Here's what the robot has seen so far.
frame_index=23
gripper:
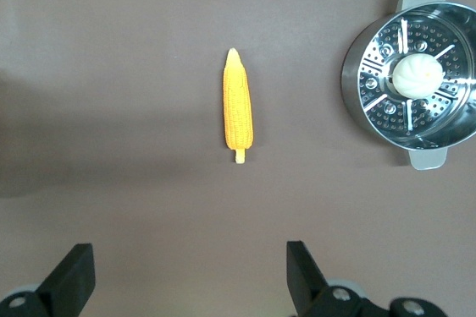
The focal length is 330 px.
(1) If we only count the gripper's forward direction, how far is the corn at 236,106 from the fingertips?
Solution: 42.0 centimeters.
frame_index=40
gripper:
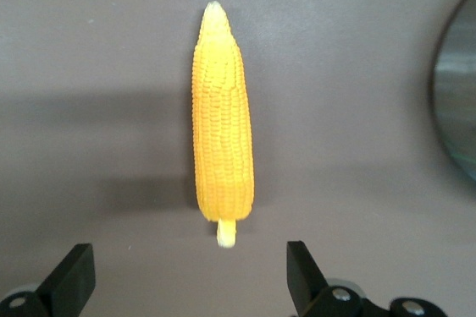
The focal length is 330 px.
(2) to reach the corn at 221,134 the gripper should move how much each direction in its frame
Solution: 1.9 centimeters to the right / 4.3 centimeters up / 10.2 centimeters forward.
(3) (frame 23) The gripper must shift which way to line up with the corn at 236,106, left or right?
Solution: Right.
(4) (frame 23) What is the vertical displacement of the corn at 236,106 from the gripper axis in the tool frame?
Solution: 4.9 centimeters up.
